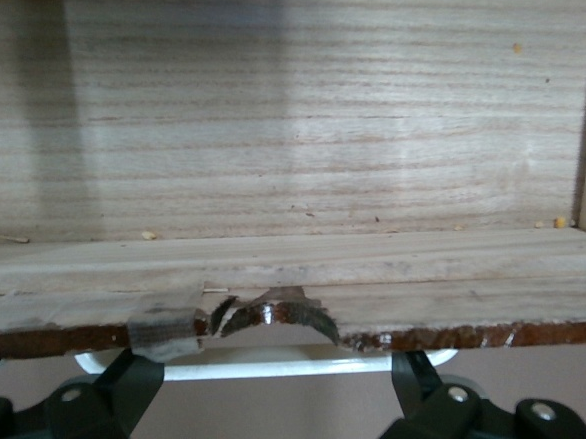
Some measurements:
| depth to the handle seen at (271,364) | 8.0 inches |
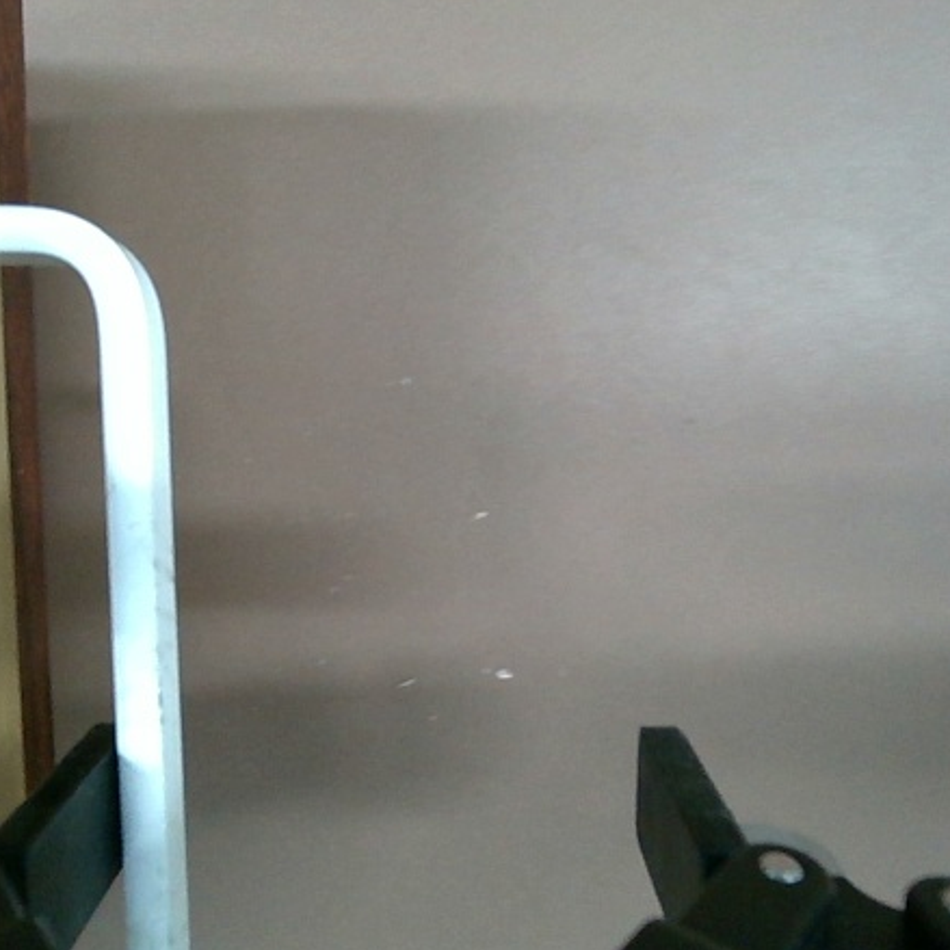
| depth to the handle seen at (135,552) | 5.2 inches |
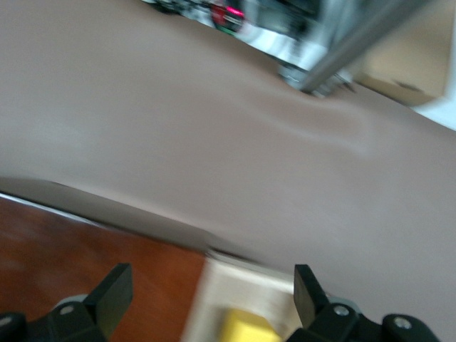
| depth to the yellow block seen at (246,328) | 13.3 inches |
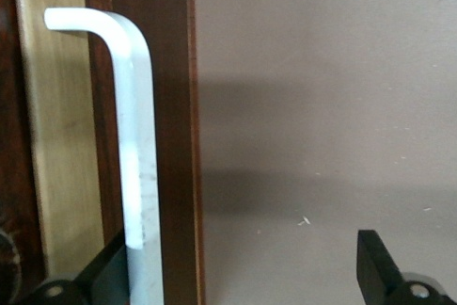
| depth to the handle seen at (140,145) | 5.0 inches |
